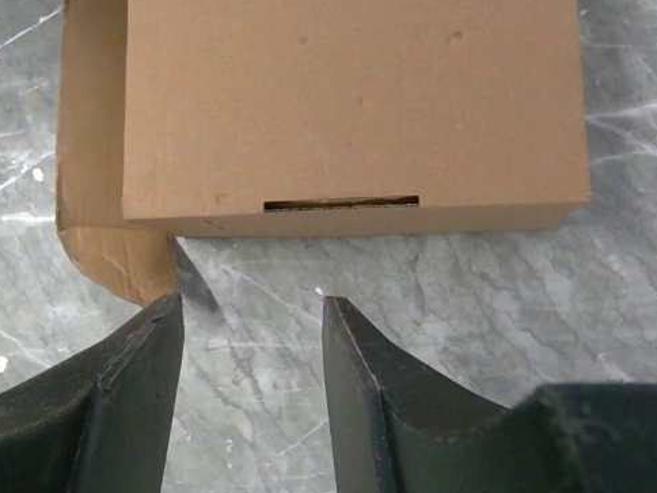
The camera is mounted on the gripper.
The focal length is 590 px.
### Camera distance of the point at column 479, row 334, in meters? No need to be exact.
0.28

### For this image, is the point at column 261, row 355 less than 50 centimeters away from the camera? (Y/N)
Y

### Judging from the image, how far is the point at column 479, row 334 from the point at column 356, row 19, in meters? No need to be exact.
0.15

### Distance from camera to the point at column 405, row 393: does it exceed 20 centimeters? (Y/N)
N

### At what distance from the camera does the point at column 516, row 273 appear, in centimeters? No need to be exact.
28

